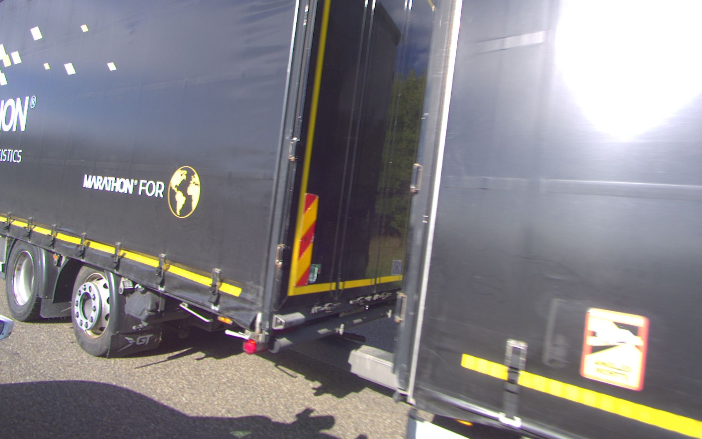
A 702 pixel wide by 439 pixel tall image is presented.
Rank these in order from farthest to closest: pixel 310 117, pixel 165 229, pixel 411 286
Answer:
pixel 411 286, pixel 165 229, pixel 310 117

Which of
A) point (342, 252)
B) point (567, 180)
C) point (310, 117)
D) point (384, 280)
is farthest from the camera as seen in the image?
point (384, 280)

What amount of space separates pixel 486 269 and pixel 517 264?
0.12m

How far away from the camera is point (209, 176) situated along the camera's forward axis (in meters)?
2.37

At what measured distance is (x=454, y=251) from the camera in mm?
1706

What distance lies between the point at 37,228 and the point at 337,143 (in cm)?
363

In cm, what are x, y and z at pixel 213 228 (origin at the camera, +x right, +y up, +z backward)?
(-90, 0, -234)

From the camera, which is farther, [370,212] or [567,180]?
[370,212]

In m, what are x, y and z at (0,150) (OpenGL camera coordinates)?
(-4.22, 0.91, -4.32)

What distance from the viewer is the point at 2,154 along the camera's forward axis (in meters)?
4.35

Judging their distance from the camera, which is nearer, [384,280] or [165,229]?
[165,229]

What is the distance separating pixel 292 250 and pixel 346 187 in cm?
65

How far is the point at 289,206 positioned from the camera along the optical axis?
2.09 m

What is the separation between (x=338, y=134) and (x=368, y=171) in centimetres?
40

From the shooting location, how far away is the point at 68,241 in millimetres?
3425

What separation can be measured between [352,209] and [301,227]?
57 cm

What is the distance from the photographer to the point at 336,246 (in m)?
2.38

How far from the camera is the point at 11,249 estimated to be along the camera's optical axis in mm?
4162

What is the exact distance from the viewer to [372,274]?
2902 millimetres

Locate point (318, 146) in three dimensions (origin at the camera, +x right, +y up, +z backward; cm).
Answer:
(-21, 48, -218)

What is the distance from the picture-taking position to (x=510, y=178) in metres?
1.41

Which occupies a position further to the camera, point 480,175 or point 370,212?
point 370,212

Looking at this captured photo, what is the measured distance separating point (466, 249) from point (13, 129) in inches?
216
